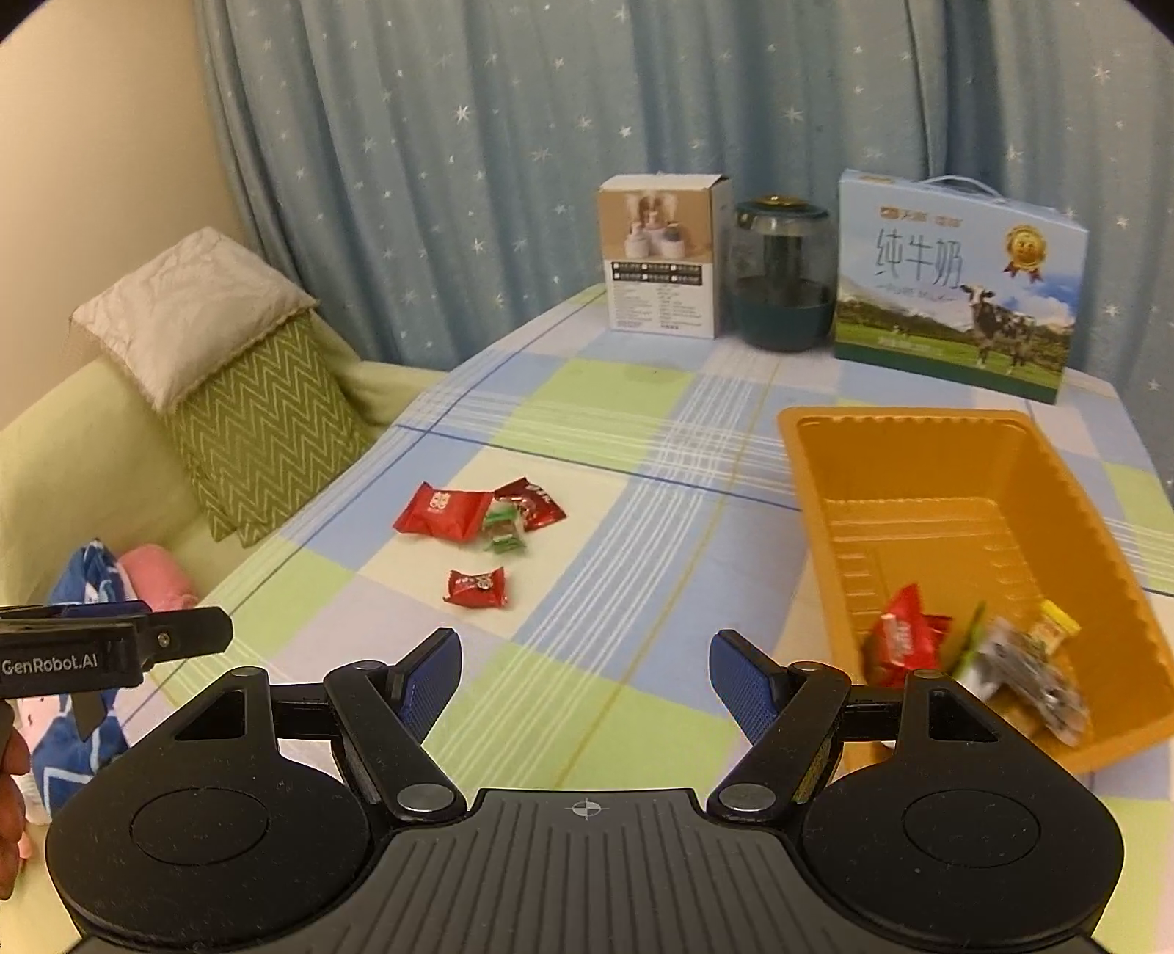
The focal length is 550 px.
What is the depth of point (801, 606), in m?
0.317
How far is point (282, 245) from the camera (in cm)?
113.2
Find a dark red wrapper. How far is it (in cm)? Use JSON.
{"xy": [533, 503], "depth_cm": 40.6}
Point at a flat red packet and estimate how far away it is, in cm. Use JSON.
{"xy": [441, 512], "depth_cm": 39.9}
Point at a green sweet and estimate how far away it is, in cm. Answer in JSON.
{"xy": [503, 533], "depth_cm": 38.7}
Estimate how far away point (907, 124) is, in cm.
44.6
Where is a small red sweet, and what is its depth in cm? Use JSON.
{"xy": [478, 589], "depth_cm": 34.5}
